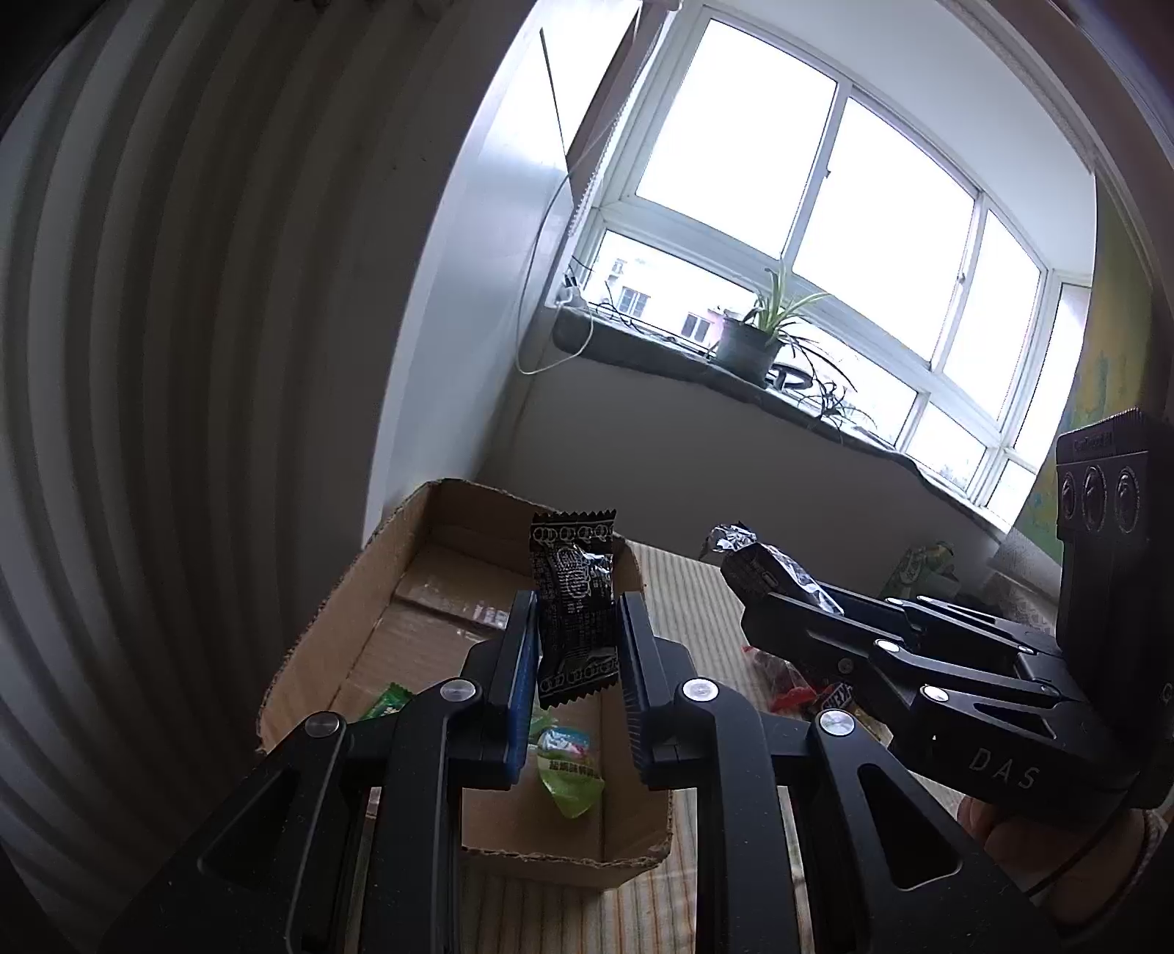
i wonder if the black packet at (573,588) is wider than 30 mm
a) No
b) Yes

a)

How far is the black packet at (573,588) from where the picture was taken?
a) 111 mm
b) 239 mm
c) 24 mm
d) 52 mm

a)

